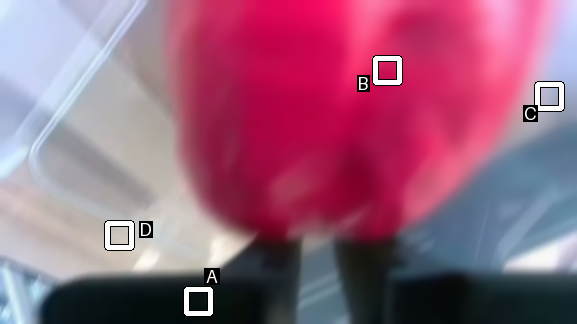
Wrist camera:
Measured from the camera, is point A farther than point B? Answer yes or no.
no
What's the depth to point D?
15.6cm
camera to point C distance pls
14.0cm
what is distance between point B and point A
8.9cm
